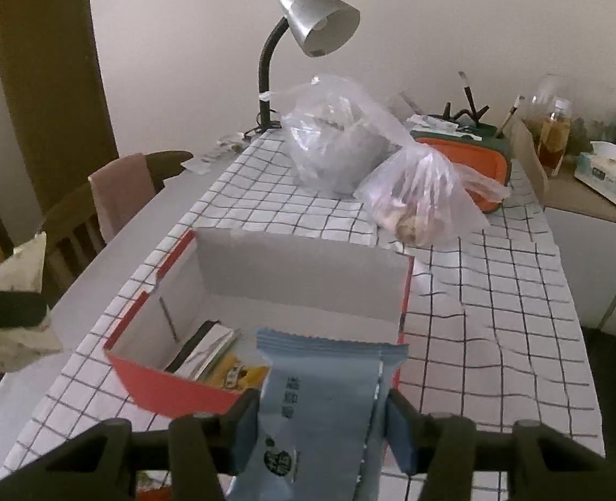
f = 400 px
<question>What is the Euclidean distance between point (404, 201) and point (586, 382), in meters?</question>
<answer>It comes to 0.380 m.</answer>
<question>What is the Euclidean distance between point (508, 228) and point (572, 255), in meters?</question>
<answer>It comes to 0.242 m.</answer>
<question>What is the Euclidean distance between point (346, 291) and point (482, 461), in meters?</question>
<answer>It comes to 0.421 m.</answer>
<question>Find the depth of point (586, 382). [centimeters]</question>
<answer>Approximately 40.0 cm.</answer>
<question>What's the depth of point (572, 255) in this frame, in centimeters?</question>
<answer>Approximately 76.0 cm.</answer>
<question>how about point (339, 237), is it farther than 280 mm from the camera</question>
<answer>Yes</answer>
